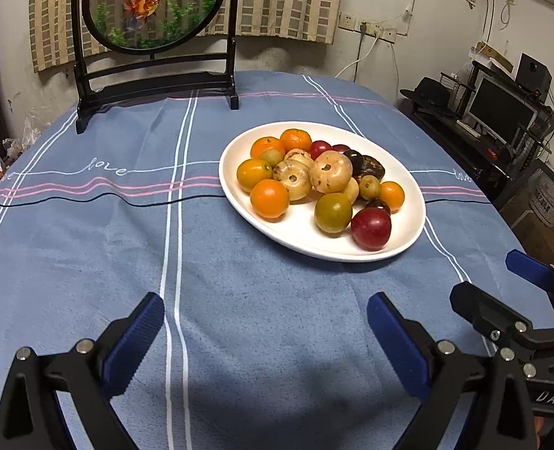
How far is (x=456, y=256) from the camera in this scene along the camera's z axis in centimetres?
26.1

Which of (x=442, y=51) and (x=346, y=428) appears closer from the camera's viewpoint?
(x=346, y=428)

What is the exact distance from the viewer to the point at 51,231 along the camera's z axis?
20.8 centimetres

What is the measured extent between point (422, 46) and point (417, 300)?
1.500m

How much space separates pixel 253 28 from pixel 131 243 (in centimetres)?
102.9

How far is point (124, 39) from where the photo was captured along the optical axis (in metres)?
0.338

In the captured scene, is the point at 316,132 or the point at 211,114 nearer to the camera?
the point at 316,132

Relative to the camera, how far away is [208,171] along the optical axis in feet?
1.013

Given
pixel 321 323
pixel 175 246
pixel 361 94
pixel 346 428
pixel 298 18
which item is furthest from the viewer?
pixel 298 18

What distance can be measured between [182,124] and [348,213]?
0.328m

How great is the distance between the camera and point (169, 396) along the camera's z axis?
0.457 ft

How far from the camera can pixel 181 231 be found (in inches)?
9.68

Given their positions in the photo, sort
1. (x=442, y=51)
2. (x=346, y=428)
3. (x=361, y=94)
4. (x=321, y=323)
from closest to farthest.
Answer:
(x=346, y=428) < (x=321, y=323) < (x=361, y=94) < (x=442, y=51)

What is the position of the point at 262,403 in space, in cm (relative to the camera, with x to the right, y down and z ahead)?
(-0.8, 12.8, 14.8)

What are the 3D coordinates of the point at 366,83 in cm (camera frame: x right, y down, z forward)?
(49.2, -75.9, 114.3)

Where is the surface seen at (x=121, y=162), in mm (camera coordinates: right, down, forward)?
(-228, -92, 312)

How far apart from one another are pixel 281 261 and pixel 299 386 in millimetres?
115

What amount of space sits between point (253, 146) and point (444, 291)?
0.940ft

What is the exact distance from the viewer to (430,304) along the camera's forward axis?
21.4cm

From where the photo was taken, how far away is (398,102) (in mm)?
1248

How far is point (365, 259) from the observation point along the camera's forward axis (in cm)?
20.9

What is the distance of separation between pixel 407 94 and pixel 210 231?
1.325 metres

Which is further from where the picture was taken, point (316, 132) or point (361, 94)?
point (361, 94)
